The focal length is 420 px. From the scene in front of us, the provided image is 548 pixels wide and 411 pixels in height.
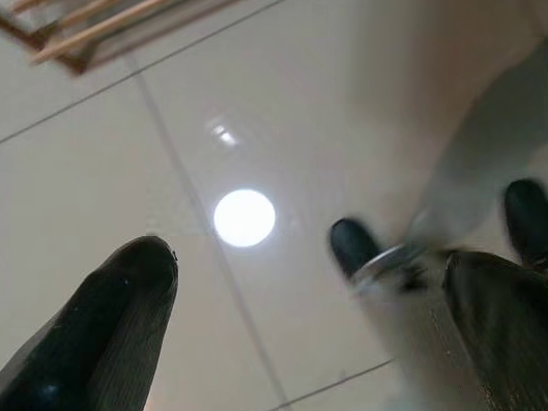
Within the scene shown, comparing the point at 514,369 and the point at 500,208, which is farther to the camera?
the point at 500,208

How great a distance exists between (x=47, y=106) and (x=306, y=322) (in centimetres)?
55.3

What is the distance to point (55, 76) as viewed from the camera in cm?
70.2

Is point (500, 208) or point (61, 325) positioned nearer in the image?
point (61, 325)

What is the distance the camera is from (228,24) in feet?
2.166

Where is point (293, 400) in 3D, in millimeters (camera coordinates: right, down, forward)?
(31, 311, 659)

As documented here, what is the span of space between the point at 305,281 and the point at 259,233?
10.3 cm

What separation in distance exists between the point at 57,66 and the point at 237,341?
0.535 m

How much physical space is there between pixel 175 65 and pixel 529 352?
68.1 centimetres

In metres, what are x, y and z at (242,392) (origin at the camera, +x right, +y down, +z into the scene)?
(-0.050, 0.303, 0.670)

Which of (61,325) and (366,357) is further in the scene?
(366,357)

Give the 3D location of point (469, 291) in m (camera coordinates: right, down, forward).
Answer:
(0.042, 0.019, 0.089)

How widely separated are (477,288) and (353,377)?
1.988 feet

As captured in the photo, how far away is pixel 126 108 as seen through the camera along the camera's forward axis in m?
0.688

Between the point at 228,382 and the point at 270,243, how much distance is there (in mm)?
237

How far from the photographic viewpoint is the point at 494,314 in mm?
79

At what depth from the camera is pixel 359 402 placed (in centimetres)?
63.2

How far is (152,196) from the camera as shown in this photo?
0.689 metres

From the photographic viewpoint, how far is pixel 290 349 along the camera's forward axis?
65.7cm

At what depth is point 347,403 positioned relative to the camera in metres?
0.638

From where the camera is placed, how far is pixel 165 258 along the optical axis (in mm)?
93
